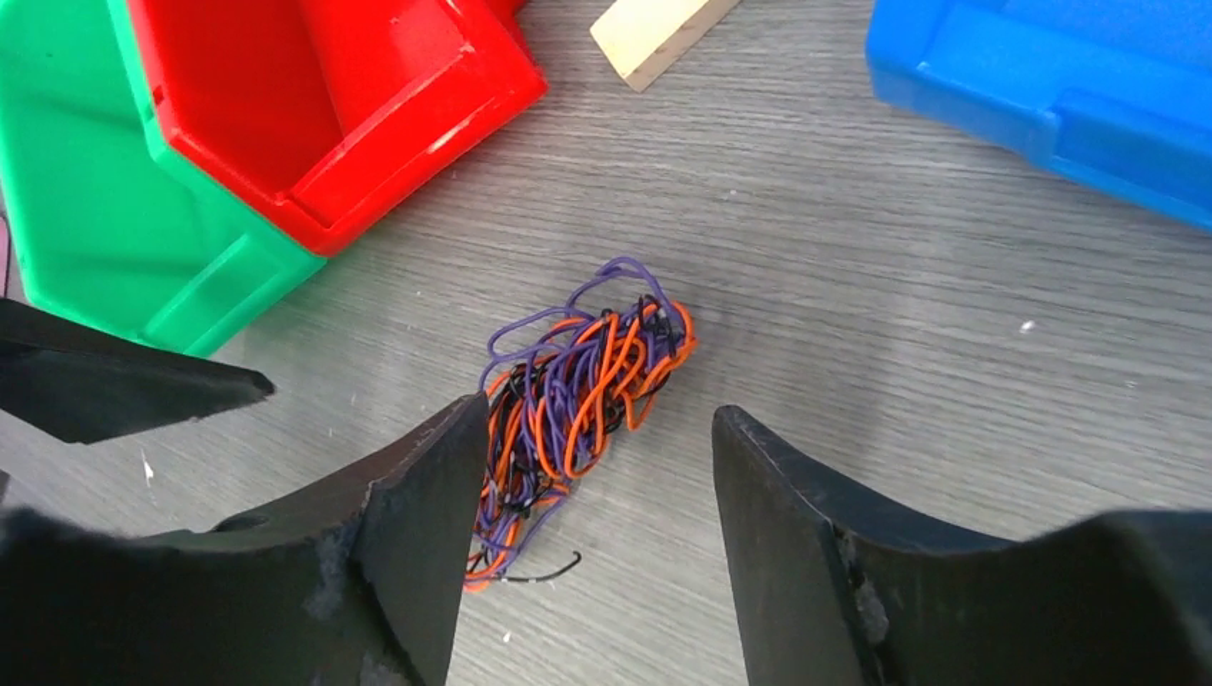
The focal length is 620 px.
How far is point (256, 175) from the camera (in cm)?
23.1
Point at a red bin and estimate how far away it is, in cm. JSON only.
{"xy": [326, 99], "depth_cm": 28.5}
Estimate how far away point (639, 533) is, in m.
0.220
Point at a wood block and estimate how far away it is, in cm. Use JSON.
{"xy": [645, 32], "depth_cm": 20.2}
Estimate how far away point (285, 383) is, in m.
0.309
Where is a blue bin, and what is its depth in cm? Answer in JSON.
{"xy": [1071, 79], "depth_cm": 11.6}
